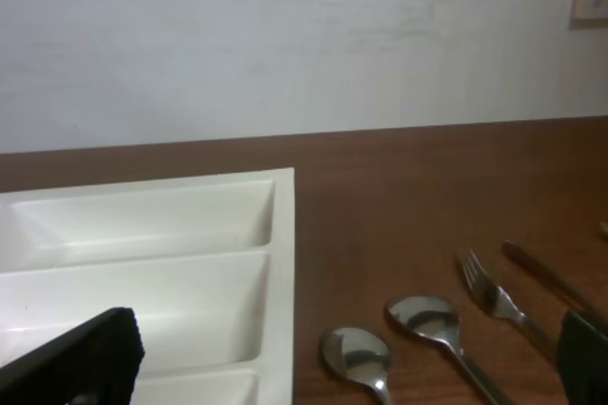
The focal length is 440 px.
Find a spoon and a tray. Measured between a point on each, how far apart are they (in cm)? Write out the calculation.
Spoon: at (354, 351), depth: about 29.4 cm
Tray: at (20, 251), depth: about 39.2 cm
Gap across the image: about 30.2 cm
Depth gap = 39.2 - 29.4 = 9.8 cm
Straight-line distance = sqrt(gap across the image^2 + depth gap^2) = sqrt(30.2^2 + 9.8^2) = 31.8 cm
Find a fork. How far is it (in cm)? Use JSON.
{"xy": [489, 294], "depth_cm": 33.1}
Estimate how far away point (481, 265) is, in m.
0.37
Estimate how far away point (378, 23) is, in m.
0.56
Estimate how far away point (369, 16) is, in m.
0.55
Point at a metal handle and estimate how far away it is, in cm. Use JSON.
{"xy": [492, 392], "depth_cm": 26.4}
